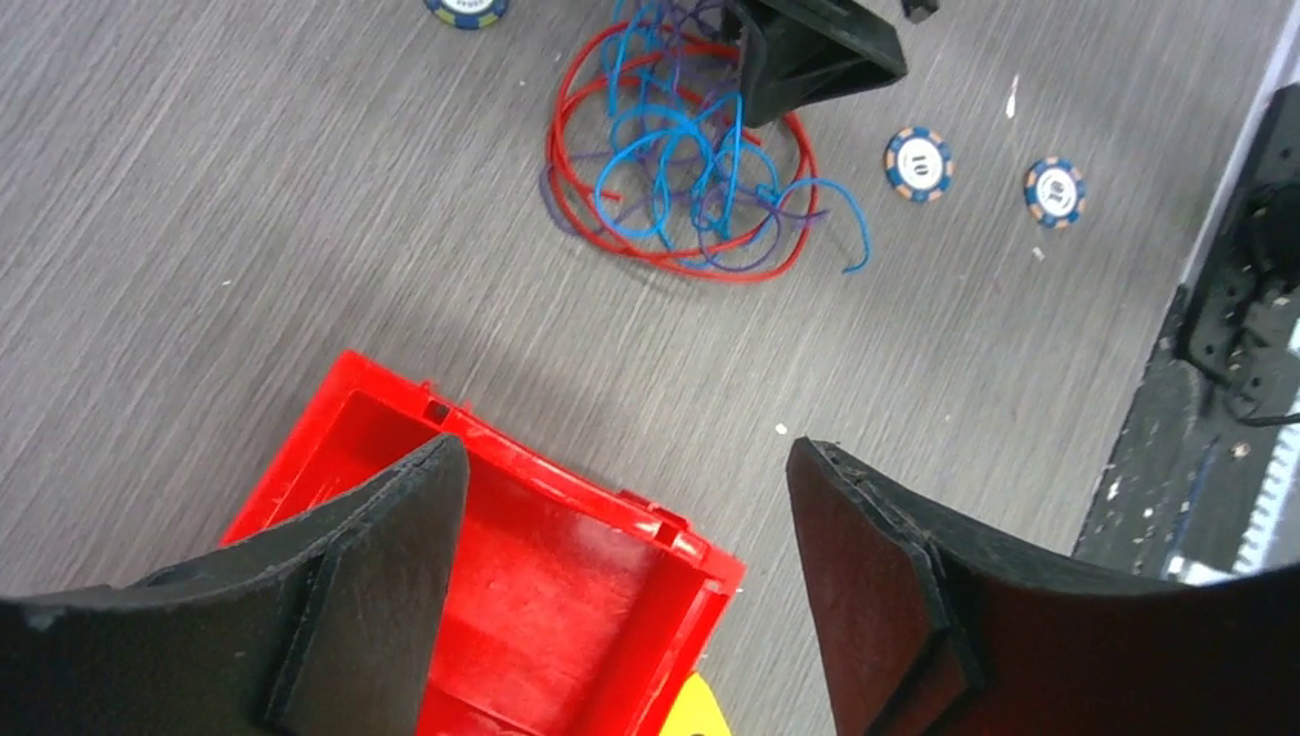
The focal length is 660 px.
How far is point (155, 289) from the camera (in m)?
0.27
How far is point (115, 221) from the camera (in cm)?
26.2
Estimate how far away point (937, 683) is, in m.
0.08
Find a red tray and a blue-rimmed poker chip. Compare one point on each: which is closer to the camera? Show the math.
Red tray: pixel (594, 589), depth ≈ 30.1 cm
Blue-rimmed poker chip: pixel (919, 154), depth ≈ 35.3 cm
Depths: 30.1 < 35.3
Closer: red tray
